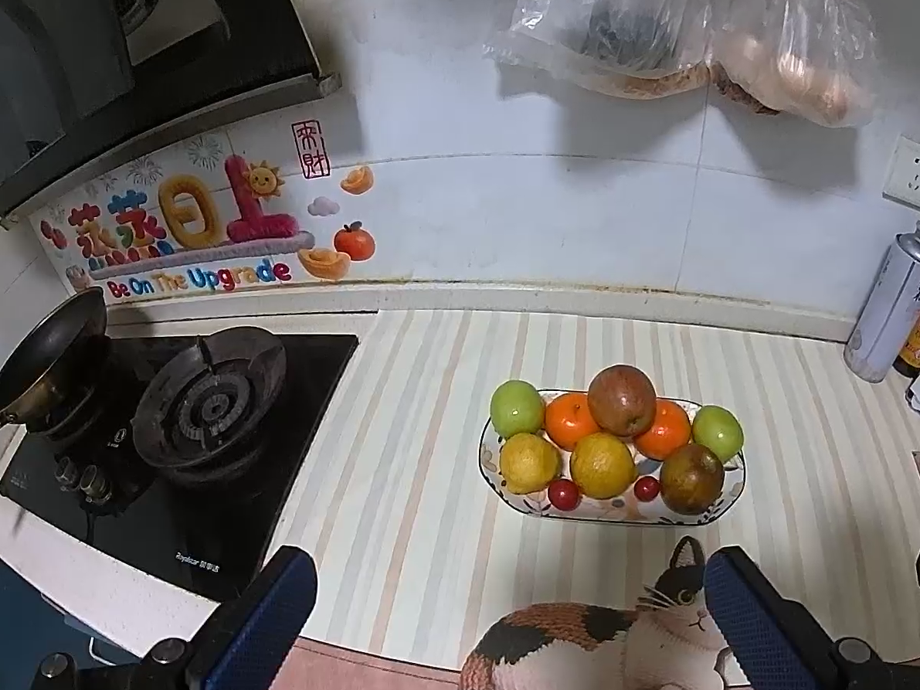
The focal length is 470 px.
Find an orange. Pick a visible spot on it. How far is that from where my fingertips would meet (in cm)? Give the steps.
Where the fingertips would meet: at (507, 534), depth: about 13.1 cm
Orange: at (669, 431), depth: about 45.8 cm
Forward = object depth - fingertip depth = 45.8 - 13.1 = 32.7 cm
Right of the fingertips: about 16.3 cm
Down from the fingertips: about -1.5 cm
Distance = sqrt(forward^2 + right^2 + down^2) = sqrt(32.7^2 + 16.3^2 + (-1.5)^2) = 36.6 cm
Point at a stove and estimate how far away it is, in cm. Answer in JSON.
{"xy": [171, 463], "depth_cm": 47.0}
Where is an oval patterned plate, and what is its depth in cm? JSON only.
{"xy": [622, 508], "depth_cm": 45.3}
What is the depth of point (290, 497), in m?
0.489
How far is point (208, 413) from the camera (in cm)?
55.1
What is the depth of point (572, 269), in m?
0.616
